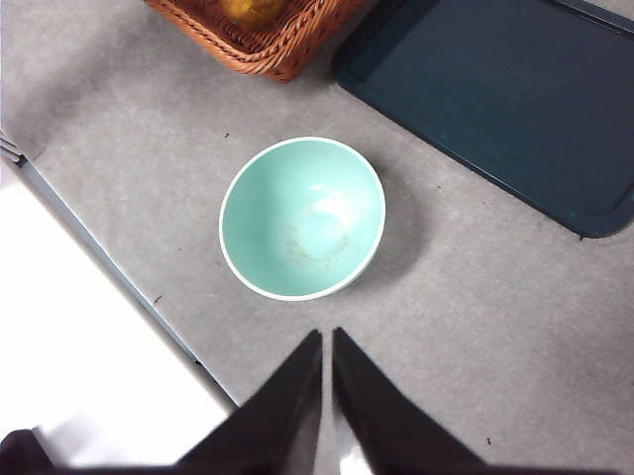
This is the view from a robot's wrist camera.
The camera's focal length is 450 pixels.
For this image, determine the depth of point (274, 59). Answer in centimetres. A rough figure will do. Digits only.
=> 35
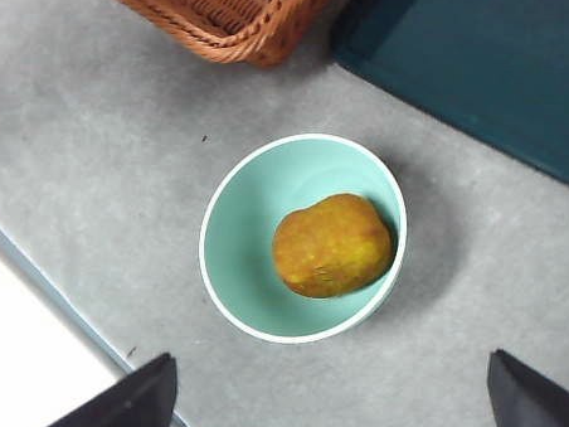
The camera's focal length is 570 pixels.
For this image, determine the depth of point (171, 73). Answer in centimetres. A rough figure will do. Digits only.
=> 46
